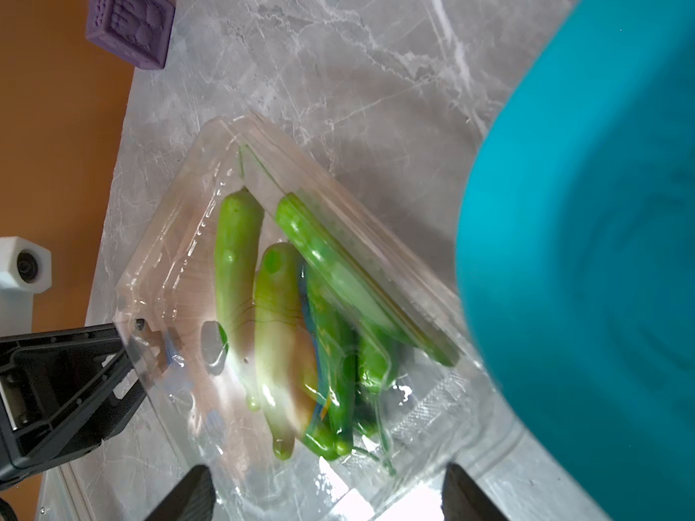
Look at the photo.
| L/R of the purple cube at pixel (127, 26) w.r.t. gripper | left |
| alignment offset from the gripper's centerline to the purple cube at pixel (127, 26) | left 7.3 in / up 6.1 in |
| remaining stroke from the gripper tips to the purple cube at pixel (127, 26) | 12.4 in |
